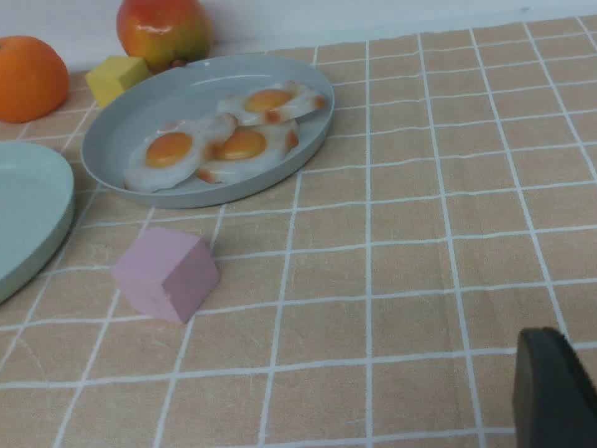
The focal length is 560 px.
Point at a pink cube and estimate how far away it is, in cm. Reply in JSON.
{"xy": [163, 269], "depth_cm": 28.5}
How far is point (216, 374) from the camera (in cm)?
27.7
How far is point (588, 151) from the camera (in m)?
0.370
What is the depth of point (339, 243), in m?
0.333
